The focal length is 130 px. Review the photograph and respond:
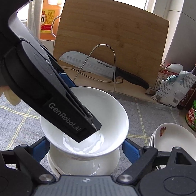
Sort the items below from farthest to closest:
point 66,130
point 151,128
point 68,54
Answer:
point 68,54, point 151,128, point 66,130

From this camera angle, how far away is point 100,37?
1.268 feet

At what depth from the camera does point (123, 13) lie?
363mm

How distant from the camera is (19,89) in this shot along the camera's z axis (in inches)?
2.42

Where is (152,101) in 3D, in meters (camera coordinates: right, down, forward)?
(0.198, 0.008, 0.467)

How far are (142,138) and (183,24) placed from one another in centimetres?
44.8

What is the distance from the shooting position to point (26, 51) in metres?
0.06

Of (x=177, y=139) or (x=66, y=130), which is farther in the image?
(x=177, y=139)

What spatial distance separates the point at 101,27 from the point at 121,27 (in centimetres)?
6.3

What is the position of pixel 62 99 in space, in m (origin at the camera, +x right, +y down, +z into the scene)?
(-0.021, 0.001, 0.078)

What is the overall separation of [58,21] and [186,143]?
1.842 ft

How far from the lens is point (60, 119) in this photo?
0.282ft

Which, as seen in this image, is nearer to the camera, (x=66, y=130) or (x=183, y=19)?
(x=66, y=130)

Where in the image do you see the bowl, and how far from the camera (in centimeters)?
(107,113), 17.8 centimeters

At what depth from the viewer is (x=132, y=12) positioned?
0.36 metres

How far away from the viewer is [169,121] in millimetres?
396

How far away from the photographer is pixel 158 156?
0.283 feet

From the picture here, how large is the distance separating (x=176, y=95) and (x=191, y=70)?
17.7 cm
